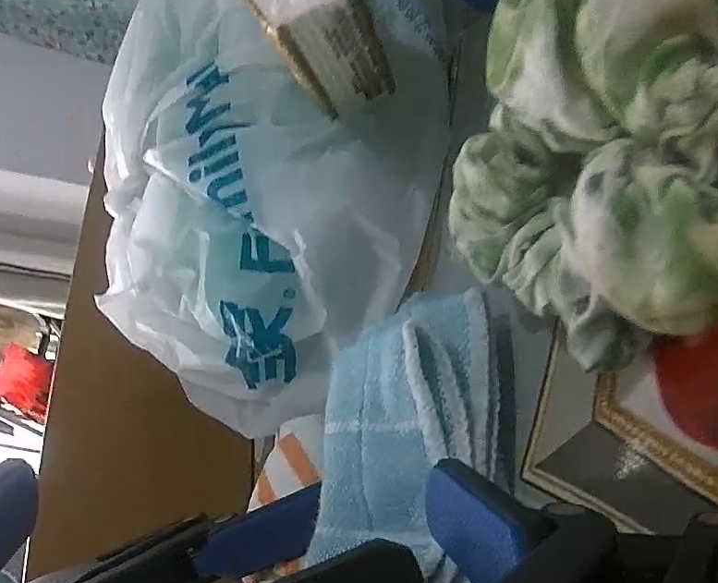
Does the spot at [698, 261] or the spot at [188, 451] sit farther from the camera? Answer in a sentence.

When the spot at [698, 261] and the spot at [188, 451] are compared by camera distance, the farther is the spot at [188, 451].

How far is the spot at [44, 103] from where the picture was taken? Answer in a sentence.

Measured from the camera, the spot at [44, 103] is 1.839 metres away.

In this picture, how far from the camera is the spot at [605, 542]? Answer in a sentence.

The photo places the spot at [605, 542] at a depth of 0.084 metres.

